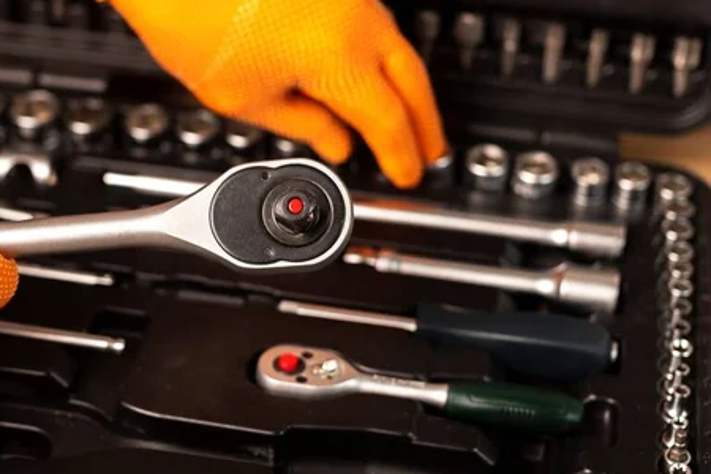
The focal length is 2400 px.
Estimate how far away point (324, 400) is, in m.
1.042
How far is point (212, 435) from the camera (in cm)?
103.6
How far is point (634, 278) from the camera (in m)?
1.121
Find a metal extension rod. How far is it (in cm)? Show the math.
Location: (435, 220)
Edge pixels: (103, 177), (624, 244)
Apparent span = sqrt((624 - 103)^2 + (244 - 177)^2) = 525 px
Real span ≈ 24.9 cm
Depth = focal length * real span / apparent span = 2400 * 24.9 / 525 = 113.8 cm
